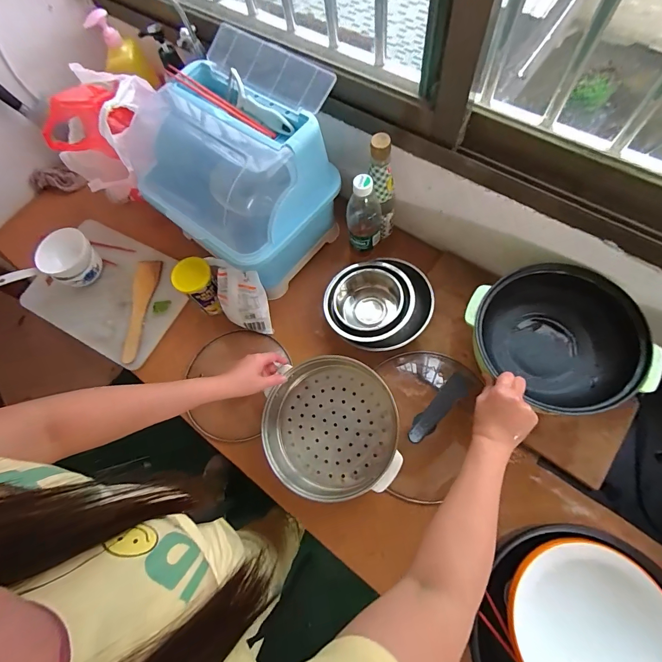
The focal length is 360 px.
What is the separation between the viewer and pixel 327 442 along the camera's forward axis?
0.661 m

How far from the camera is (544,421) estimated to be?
64.2 centimetres

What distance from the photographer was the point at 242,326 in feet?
2.434

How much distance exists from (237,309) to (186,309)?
143 mm

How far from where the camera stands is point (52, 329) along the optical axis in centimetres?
184.5

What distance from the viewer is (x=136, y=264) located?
0.838m

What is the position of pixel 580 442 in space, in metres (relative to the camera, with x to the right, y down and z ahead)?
(0.431, 0.193, 0.615)

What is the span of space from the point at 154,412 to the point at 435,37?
62.3cm

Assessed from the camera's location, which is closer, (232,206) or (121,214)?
(232,206)

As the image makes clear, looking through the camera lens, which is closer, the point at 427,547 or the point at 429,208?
the point at 427,547

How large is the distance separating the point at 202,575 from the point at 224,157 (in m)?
0.575

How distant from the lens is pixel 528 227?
0.573m

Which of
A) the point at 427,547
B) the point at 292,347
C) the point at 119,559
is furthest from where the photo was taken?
the point at 292,347

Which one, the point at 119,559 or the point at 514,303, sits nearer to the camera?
the point at 119,559

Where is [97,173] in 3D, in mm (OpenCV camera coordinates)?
(-539, -363, 819)

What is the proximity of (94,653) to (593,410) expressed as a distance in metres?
0.583

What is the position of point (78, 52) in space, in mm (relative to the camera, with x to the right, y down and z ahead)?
(-590, -650, 831)

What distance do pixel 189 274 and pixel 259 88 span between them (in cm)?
36.0

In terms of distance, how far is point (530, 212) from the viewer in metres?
0.553

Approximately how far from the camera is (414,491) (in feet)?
2.262

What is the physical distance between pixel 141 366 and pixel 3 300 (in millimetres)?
1550

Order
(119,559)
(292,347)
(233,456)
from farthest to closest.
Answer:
(292,347) → (233,456) → (119,559)

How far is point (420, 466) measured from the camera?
707mm
